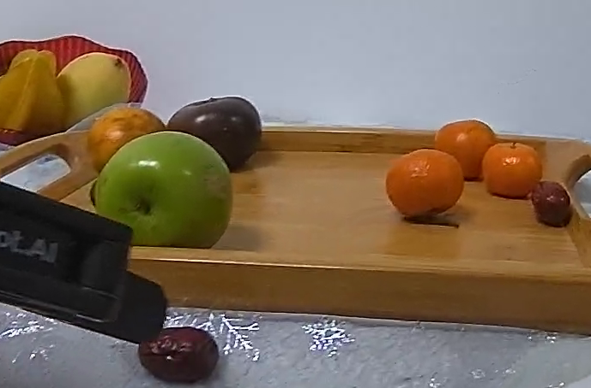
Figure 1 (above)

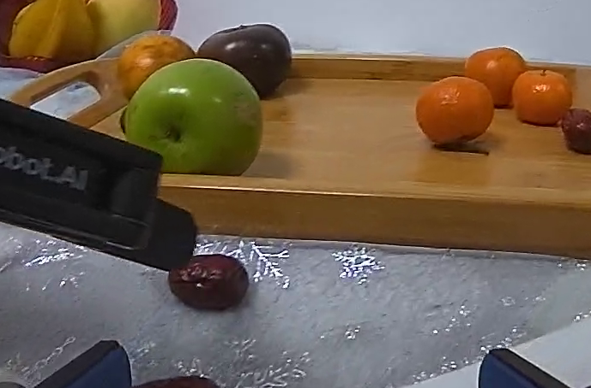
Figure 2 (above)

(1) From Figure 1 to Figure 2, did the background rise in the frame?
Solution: Yes.
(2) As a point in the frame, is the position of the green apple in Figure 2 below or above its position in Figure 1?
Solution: Above.
